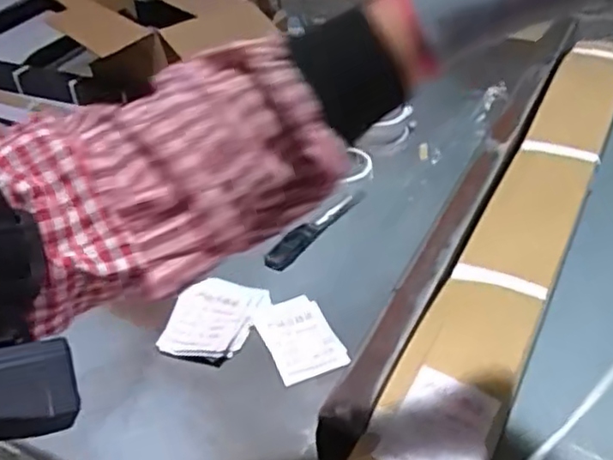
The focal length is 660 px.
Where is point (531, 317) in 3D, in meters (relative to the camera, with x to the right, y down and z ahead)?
(0.227, 0.089, 0.669)

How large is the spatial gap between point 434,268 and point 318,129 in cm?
42.3

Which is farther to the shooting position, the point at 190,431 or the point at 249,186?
the point at 190,431

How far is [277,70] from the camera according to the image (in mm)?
308

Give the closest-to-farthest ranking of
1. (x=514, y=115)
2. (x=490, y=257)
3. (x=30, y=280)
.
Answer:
(x=30, y=280) < (x=490, y=257) < (x=514, y=115)

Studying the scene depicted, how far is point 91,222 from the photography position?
0.933ft

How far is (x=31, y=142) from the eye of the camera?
0.28 metres

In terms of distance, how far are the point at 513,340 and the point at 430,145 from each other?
478mm

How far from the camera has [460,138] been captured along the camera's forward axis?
3.541ft

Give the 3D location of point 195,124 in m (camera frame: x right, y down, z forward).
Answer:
(-0.053, -0.050, 0.314)

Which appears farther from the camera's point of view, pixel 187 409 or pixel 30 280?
pixel 187 409

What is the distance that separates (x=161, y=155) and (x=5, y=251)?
0.08m

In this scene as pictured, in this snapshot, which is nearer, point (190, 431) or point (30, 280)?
point (30, 280)

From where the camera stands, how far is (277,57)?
0.31m

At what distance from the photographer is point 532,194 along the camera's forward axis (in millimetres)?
832

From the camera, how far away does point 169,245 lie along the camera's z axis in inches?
12.25

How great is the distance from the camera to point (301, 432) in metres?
0.66

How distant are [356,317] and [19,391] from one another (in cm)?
63.9

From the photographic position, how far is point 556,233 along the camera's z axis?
2.597 ft

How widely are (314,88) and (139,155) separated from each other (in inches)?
3.48

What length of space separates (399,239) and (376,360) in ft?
1.04

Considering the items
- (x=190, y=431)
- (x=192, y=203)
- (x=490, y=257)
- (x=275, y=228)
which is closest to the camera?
(x=192, y=203)

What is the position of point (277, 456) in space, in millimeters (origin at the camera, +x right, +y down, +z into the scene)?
(-28, 217, 635)
